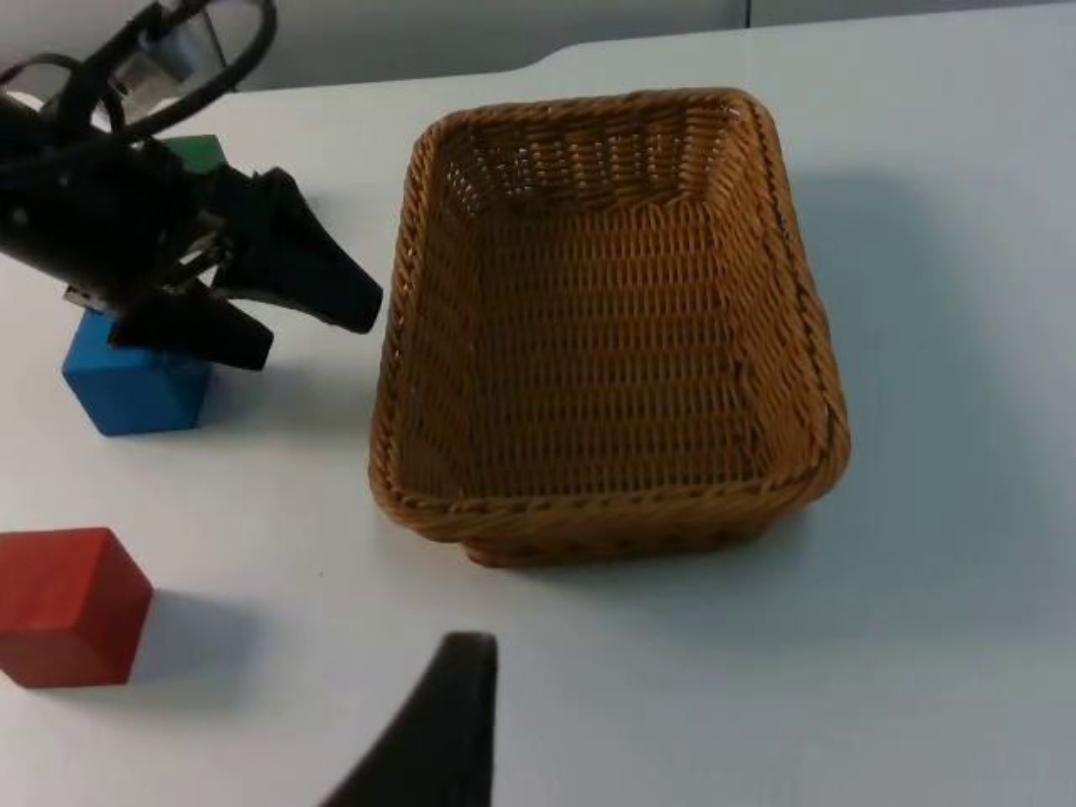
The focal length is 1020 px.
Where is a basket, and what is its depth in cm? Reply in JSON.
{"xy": [589, 505], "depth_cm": 40.0}
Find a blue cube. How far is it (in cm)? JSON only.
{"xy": [138, 390], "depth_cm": 51.6}
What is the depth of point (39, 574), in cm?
42.6
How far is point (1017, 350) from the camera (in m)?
0.516
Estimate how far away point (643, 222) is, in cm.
60.9
